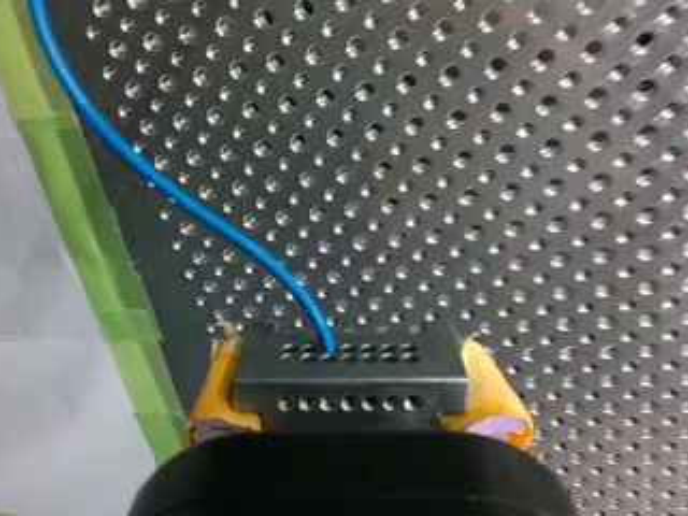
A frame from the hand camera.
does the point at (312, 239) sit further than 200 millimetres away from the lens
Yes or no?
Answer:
Yes.
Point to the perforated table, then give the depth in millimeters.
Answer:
(549, 194), 314 millimetres
